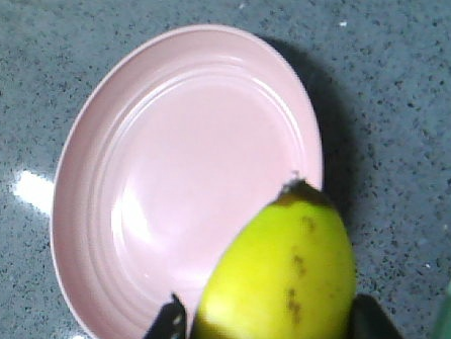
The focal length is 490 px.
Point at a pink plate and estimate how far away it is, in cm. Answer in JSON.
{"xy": [189, 137], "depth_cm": 31.5}
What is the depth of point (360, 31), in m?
0.27
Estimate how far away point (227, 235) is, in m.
0.29
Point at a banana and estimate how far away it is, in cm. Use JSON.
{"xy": [268, 331], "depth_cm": 9.0}
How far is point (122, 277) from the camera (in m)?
0.32
